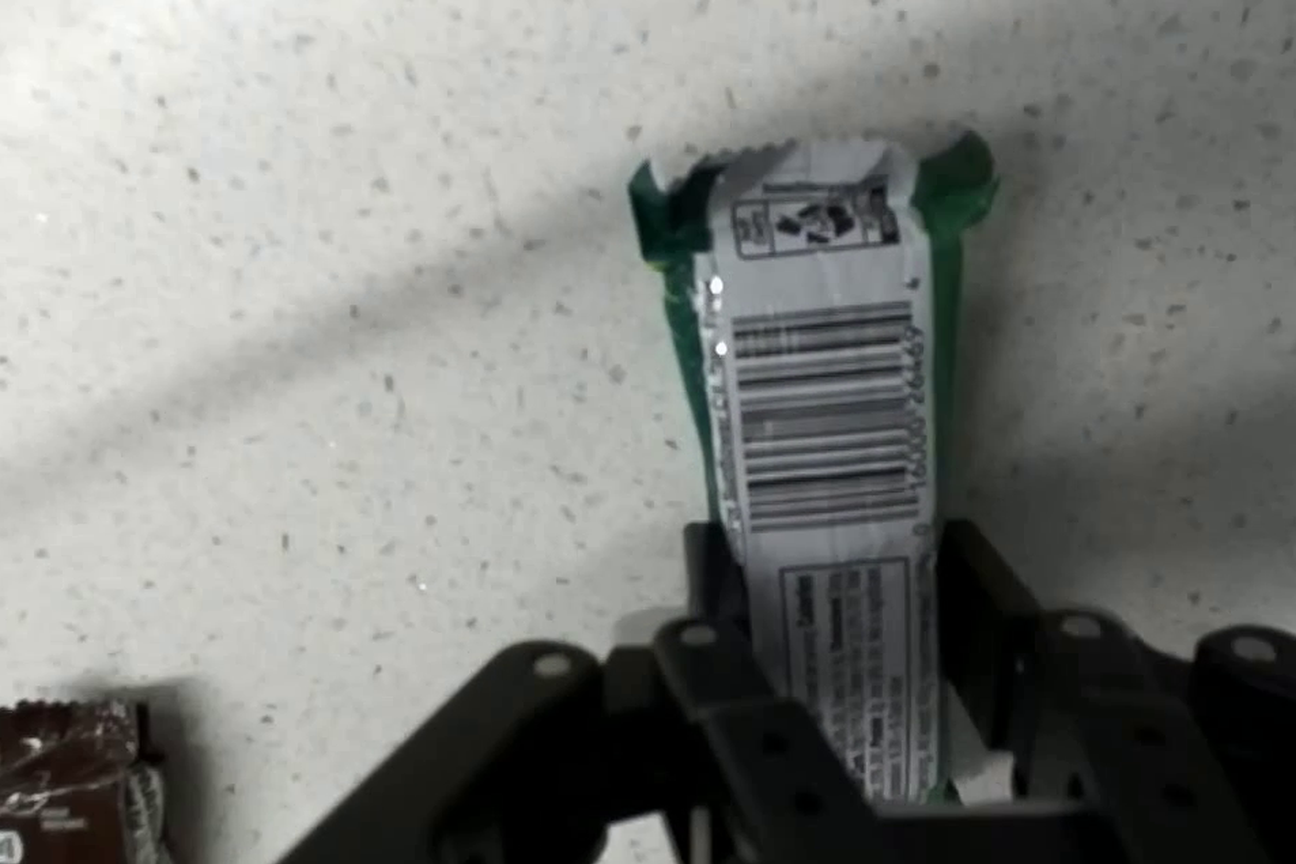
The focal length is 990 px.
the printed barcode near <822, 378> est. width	2.6 cm.
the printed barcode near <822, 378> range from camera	14.4 cm.
